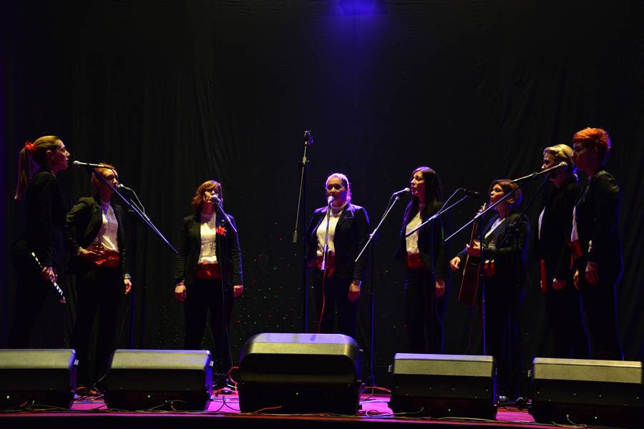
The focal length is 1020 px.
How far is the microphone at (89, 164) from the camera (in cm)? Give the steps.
Edge pixels: (72, 161), (106, 166)
Actual size across the line of sight ≈ 22.2 cm
Size in pixels = sqrt((106 - 72)^2 + (166 - 161)^2) = 34 px
Distance from the camera = focal length * actual size / size in pixels = 1020 * 22.2 / 34 = 666.0 cm
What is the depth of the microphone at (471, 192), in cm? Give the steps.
Edge pixels: (462, 190), (479, 194)
Actual size across the line of sight ≈ 12.7 cm
Size in pixels = sqrt((479 - 462)^2 + (194 - 190)^2) = 17 px
Distance from the camera = focal length * actual size / size in pixels = 1020 * 12.7 / 17 = 762.0 cm
